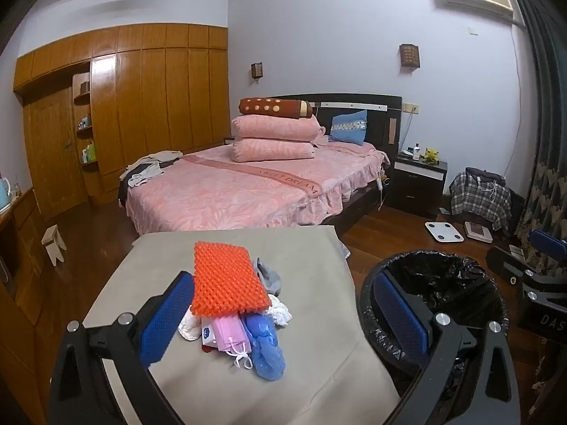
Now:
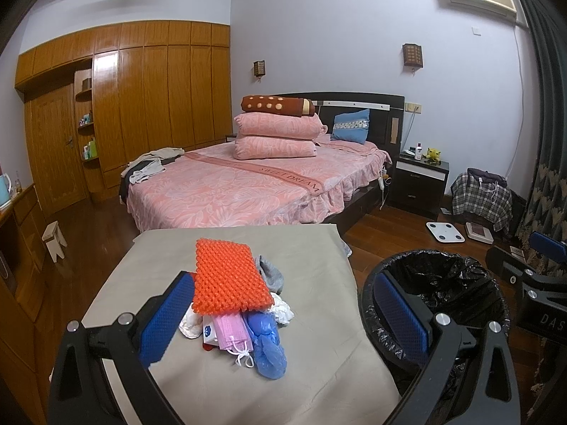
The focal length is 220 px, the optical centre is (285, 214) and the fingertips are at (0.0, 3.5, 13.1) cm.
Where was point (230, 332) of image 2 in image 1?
[228, 333]
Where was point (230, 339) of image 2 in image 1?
[228, 340]
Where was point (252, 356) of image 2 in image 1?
[251, 358]
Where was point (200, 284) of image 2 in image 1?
[198, 287]
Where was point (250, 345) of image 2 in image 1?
[248, 346]
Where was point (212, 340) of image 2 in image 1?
[211, 342]
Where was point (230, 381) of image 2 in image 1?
[229, 382]
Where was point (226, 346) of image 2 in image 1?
[225, 348]
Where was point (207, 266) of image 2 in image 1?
[205, 269]
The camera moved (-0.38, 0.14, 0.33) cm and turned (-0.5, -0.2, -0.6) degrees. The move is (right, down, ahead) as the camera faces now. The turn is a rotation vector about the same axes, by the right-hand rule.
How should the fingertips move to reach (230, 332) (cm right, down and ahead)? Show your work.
In image 1: (228, 333)
Lens distortion: too large to triangulate
Depth ≈ 24.9 cm
Right of the camera ≈ -7.1 cm
Down from the camera ≈ 15.3 cm
From the fingertips = (right, down, depth) - fingertips = (-7.1, 15.3, 24.9) - (0.0, 3.5, 13.1) = (-7.1, 11.8, 11.8) cm
Is that point where the fingertips would close? no
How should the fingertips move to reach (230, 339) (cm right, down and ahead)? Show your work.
In image 1: (228, 340)
Lens distortion: too large to triangulate
Depth ≈ 24.4 cm
Right of the camera ≈ -7.0 cm
Down from the camera ≈ 16.1 cm
From the fingertips = (right, down, depth) - fingertips = (-7.0, 16.1, 24.4) - (0.0, 3.5, 13.1) = (-7.0, 12.6, 11.3) cm
Is that point where the fingertips would close? no
